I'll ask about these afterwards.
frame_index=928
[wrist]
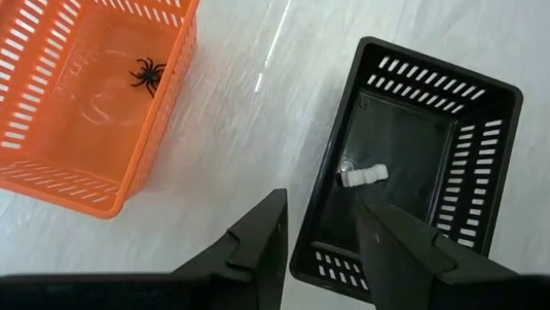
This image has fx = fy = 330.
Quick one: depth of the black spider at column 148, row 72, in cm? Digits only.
25

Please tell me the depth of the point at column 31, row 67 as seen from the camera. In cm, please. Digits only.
23

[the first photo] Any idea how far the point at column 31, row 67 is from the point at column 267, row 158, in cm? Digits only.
17

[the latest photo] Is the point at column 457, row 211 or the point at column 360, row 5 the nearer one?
point at column 457, row 211

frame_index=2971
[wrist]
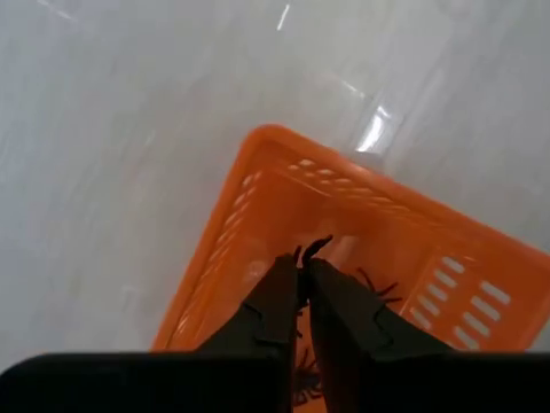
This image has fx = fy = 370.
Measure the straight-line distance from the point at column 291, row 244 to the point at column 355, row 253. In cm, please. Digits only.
3

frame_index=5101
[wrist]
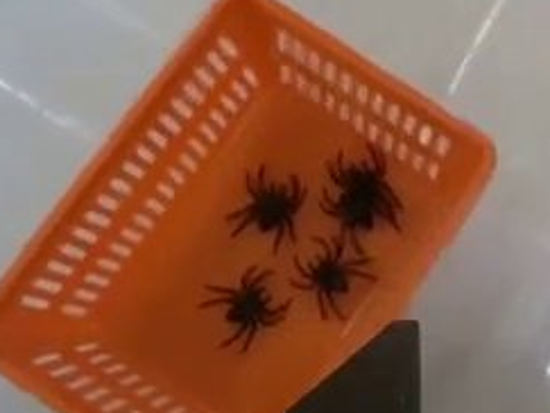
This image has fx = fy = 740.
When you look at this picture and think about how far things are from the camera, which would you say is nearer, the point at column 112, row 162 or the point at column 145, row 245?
point at column 112, row 162

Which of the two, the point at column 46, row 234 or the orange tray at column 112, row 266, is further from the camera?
orange tray at column 112, row 266

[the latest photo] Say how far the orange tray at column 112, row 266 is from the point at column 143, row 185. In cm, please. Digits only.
4

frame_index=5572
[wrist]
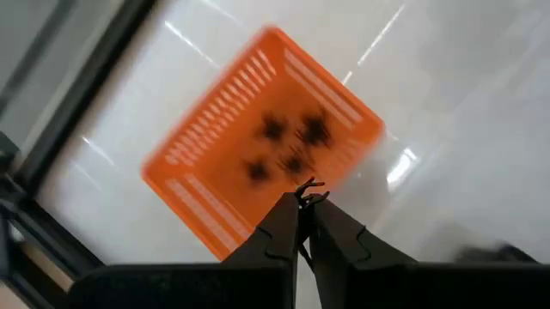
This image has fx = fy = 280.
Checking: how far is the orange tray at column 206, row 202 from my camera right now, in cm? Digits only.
24

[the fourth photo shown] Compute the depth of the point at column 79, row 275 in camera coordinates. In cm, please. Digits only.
28

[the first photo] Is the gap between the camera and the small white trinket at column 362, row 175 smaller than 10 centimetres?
No

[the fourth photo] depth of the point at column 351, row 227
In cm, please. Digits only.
8

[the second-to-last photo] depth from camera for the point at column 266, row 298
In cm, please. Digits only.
30

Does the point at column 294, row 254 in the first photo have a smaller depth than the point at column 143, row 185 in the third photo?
Yes

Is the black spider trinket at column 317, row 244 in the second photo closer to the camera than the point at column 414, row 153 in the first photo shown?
Yes

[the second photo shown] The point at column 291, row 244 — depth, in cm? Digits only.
16

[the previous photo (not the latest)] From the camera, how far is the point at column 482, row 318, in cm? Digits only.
28

